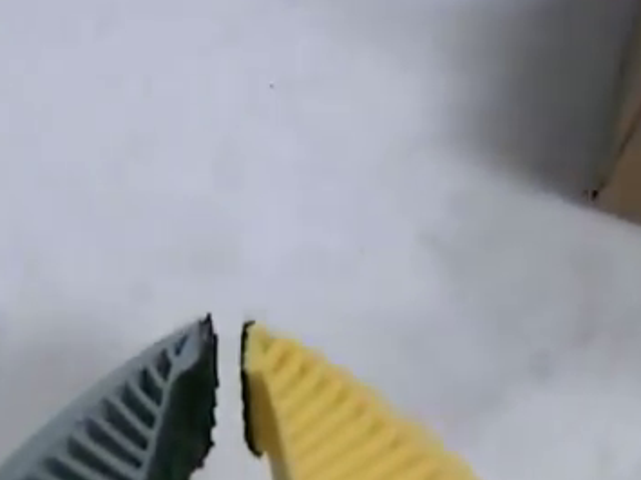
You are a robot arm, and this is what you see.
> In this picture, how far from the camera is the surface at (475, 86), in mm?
219 millimetres
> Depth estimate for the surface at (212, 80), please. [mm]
219 millimetres
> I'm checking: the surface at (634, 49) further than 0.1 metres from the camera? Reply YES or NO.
YES
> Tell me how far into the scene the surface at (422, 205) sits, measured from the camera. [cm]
20.3 centimetres
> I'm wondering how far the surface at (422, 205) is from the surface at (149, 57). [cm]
8.6 centimetres
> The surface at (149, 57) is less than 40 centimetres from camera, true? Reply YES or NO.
YES
